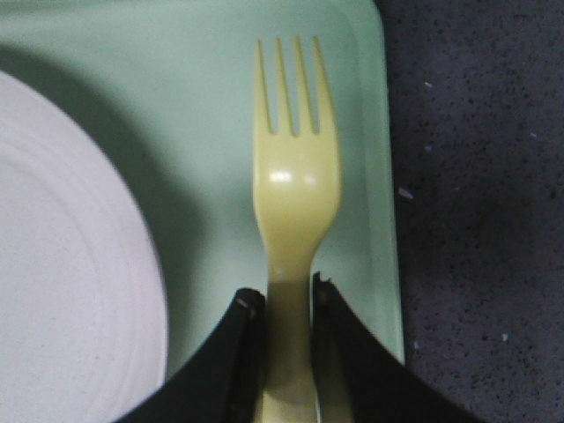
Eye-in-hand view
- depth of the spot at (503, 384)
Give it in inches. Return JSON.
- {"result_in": 7.8}
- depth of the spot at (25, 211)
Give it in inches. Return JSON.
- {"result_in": 7.8}
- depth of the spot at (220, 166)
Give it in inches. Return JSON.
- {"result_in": 7.7}
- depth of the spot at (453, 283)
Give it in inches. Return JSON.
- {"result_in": 7.7}
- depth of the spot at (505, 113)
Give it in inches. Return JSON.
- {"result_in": 7.5}
